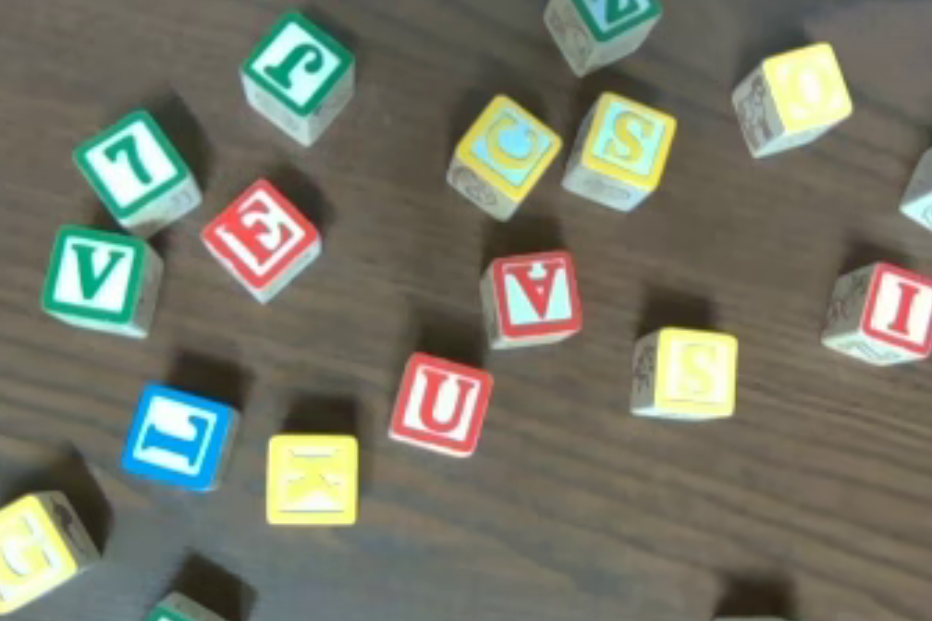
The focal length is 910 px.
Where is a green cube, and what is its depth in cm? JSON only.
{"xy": [101, 289], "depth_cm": 30.4}
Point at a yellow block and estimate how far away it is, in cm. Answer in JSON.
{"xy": [312, 472], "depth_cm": 30.8}
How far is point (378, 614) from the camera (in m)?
0.337
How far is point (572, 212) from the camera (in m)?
0.357
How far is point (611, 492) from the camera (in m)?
0.351
